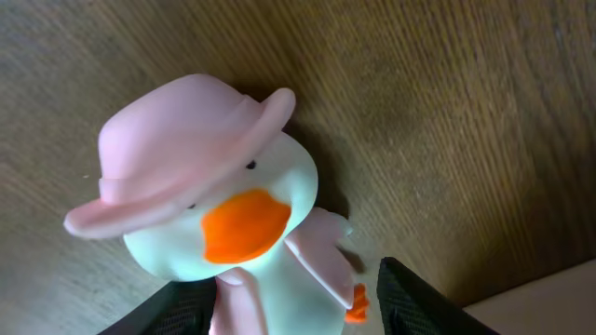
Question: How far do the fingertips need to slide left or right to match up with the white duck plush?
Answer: 1.8 cm to the left, more or less.

